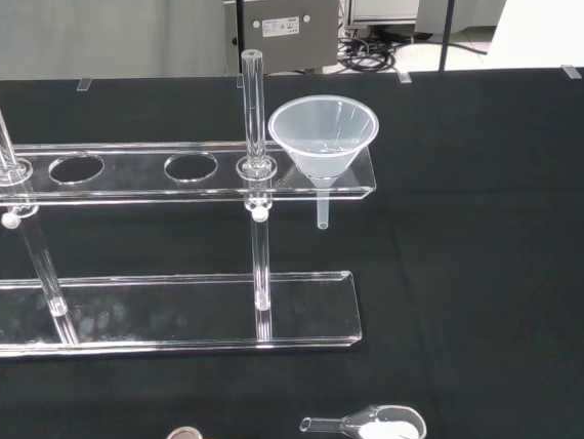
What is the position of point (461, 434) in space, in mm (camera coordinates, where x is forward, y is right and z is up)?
(549, 147, -187)

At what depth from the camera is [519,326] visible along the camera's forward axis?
643 mm

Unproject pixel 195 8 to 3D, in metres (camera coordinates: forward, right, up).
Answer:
(1.814, -0.279, 0.609)

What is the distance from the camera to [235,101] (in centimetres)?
99.3

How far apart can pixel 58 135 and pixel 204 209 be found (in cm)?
28.4

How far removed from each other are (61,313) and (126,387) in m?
0.12

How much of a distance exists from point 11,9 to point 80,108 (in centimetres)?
89.7

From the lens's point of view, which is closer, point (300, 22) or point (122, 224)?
point (122, 224)

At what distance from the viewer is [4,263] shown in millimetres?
706

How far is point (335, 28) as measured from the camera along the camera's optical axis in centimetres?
191.3

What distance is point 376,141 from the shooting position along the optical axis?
0.91 metres

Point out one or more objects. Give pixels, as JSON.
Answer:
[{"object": "clear plastic funnel", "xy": [322, 142]}, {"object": "transparent funnel stand", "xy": [157, 314]}]

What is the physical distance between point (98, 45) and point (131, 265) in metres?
1.27

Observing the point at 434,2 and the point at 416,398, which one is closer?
the point at 416,398

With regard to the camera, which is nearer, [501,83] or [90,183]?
[90,183]

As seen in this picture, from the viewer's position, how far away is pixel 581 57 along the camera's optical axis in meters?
1.51

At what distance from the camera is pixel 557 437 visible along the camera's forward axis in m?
0.55

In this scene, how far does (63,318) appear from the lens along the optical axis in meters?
0.64
